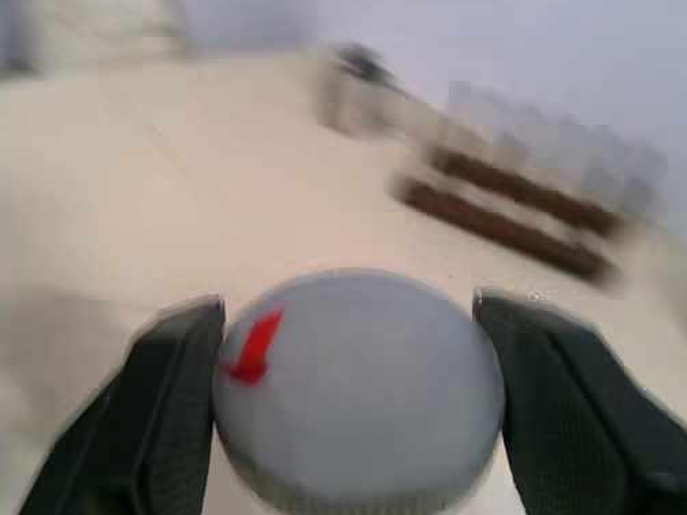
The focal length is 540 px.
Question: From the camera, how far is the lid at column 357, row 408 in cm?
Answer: Around 8.1cm.

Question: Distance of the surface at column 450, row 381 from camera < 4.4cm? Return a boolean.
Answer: False

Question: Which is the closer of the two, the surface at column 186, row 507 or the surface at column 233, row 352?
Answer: The surface at column 186, row 507.

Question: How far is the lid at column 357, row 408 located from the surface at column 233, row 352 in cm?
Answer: Around 2.4cm.

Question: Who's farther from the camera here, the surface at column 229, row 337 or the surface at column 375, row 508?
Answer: The surface at column 229, row 337.

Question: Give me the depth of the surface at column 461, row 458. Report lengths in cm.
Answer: Around 7.6cm.

